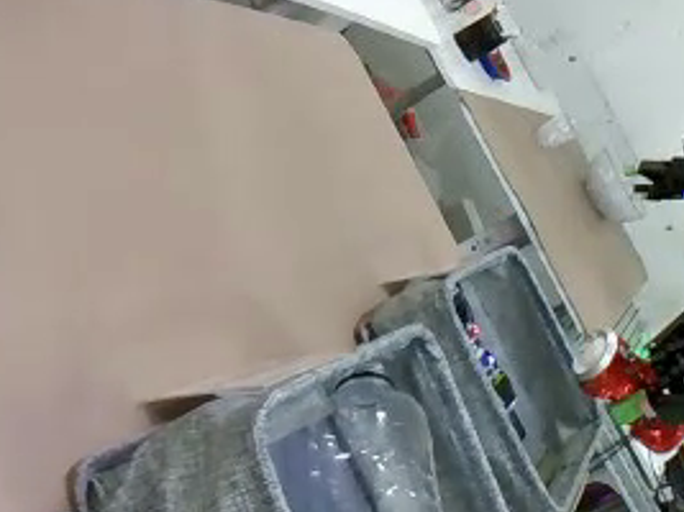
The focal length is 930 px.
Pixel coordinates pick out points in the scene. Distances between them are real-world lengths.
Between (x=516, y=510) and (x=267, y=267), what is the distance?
0.906ft

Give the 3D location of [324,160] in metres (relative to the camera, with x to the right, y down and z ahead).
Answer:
(-0.018, -0.092, 0.892)

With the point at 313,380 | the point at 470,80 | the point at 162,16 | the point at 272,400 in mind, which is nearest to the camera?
the point at 272,400

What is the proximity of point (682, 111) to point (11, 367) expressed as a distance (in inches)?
120.80

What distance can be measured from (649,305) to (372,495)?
223.5 centimetres

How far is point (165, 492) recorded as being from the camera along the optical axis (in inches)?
16.16

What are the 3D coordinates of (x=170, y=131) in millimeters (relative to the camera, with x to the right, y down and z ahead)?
(-129, -93, 683)

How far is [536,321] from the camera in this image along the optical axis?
0.979 metres

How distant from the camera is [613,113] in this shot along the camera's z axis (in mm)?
3236

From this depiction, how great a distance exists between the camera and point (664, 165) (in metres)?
2.107

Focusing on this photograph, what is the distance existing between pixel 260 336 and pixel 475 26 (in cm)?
162.6

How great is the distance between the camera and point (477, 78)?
82.14 inches

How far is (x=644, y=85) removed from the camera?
318.3 cm

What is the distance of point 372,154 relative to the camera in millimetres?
1008

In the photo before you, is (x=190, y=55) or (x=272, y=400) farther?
(x=190, y=55)

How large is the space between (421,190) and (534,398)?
0.907 ft

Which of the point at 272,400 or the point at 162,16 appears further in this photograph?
the point at 162,16

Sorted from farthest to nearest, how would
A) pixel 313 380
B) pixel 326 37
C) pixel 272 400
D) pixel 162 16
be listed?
pixel 326 37 → pixel 162 16 → pixel 313 380 → pixel 272 400

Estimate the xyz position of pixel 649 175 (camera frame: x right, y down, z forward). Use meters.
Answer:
(0.725, -0.201, 2.129)

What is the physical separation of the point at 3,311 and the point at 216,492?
15.7 centimetres

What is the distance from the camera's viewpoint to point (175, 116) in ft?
2.289

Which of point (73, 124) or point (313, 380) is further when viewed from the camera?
point (73, 124)

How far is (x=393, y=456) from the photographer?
65.3 centimetres
